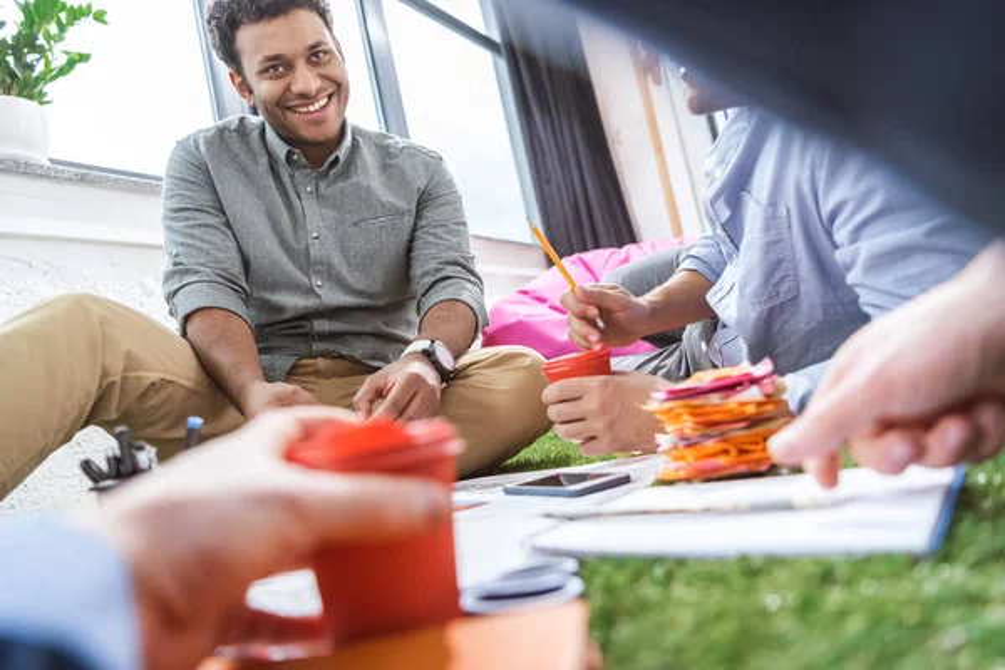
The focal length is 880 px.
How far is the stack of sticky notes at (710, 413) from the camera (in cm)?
99.4
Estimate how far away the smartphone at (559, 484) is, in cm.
113.2
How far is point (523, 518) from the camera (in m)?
0.941
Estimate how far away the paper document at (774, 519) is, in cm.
67.7
